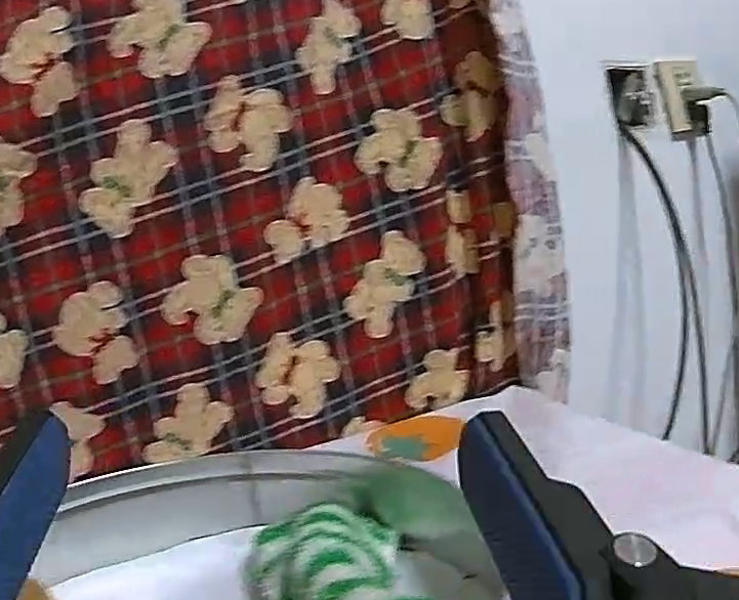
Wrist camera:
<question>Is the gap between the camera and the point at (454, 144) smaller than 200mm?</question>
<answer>no</answer>
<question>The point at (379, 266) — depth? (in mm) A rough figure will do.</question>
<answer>about 539mm</answer>
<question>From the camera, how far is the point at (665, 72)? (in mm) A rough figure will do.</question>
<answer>about 664mm</answer>
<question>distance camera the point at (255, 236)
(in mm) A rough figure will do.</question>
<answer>about 489mm</answer>
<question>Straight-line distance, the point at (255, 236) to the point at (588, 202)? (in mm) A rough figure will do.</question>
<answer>about 359mm</answer>
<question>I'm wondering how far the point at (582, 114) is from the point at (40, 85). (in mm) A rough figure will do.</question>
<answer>about 524mm</answer>
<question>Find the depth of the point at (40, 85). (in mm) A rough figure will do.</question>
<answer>about 385mm</answer>
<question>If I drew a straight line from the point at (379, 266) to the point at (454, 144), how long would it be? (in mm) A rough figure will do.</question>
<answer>about 130mm</answer>
